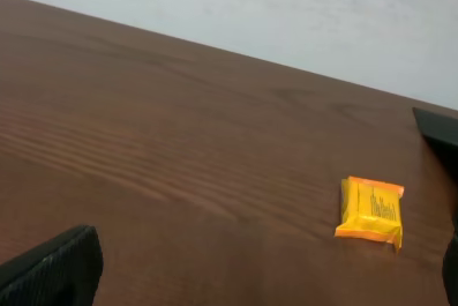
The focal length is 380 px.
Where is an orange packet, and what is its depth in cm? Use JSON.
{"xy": [372, 211], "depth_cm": 32.9}
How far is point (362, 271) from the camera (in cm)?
30.3
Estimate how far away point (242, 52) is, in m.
0.643
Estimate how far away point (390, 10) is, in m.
0.582
